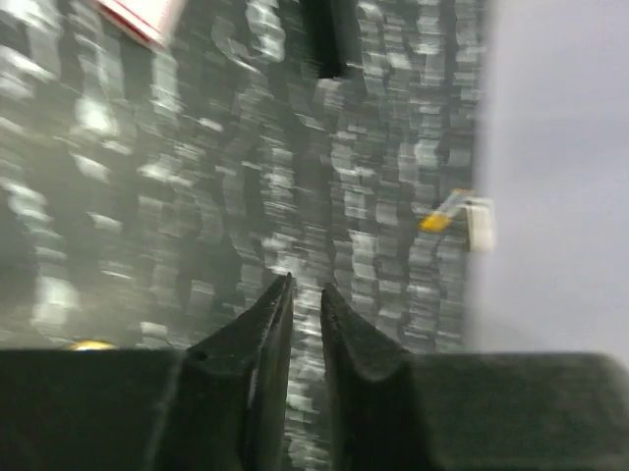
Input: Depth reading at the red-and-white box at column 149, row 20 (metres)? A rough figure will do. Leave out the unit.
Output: 0.23
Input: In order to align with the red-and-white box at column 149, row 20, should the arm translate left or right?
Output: left
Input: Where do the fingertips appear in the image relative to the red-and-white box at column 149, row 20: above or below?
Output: below
